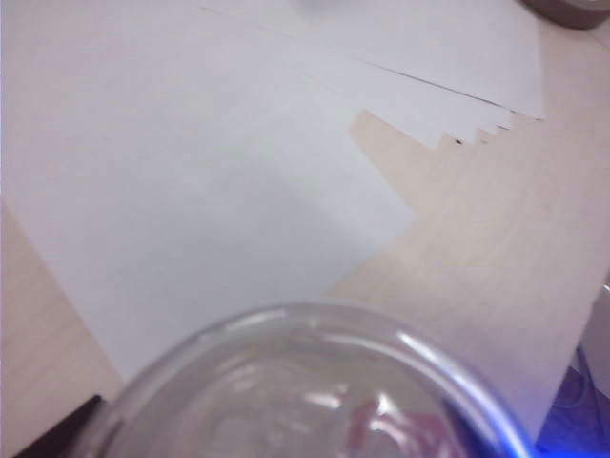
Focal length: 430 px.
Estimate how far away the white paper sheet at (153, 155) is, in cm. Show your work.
Real size: about 20.6 cm
Endpoints: (25, 229), (295, 75)
Size in pixels = sqrt((295 - 25)^2 + (229 - 75)^2) = 311 px
Distance from the camera = focal length * real size / size in pixels = 430 * 20.6 / 311 = 28.5 cm
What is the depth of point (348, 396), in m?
0.24
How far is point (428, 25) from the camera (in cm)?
38.5
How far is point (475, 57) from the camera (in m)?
0.39
